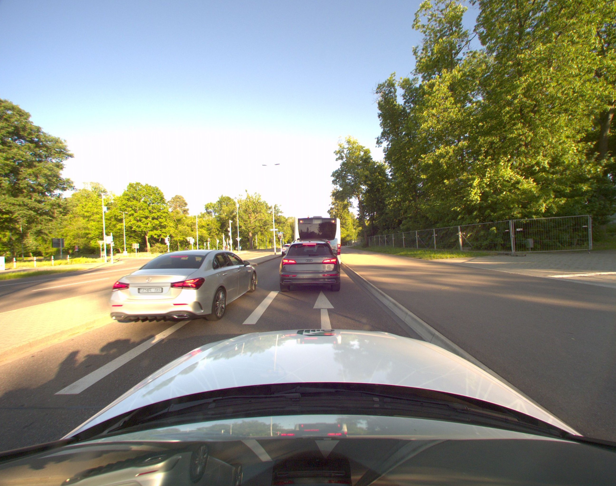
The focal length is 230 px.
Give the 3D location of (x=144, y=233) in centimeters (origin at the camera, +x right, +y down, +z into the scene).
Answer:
(-4922, -282, 7062)

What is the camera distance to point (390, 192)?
33.3m

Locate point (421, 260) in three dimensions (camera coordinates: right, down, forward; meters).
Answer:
(6.75, 1.02, 13.55)

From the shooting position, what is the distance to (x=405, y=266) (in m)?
11.2

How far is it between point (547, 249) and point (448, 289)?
14.1 meters

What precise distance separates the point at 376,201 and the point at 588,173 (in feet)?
89.2

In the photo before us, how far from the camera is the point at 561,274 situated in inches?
268

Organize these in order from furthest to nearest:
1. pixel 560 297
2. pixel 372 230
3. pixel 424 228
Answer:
pixel 372 230
pixel 424 228
pixel 560 297

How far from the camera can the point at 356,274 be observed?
994 centimetres

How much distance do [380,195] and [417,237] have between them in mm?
17095

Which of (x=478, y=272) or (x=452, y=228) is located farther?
(x=452, y=228)

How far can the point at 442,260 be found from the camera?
500 inches

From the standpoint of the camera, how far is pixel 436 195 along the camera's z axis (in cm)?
2175

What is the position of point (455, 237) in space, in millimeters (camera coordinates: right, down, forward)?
(11546, -424, 17883)

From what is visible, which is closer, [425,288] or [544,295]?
[544,295]

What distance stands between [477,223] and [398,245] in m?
14.7

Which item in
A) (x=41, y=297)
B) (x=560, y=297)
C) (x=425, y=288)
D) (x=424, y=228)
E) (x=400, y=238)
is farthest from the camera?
(x=400, y=238)

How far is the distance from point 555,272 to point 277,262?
15510 millimetres

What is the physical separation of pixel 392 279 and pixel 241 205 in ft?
214

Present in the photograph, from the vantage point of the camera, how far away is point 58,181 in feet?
96.4

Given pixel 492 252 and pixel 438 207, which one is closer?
pixel 492 252

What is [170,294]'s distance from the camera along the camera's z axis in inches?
148

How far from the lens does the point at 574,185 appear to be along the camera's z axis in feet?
47.6
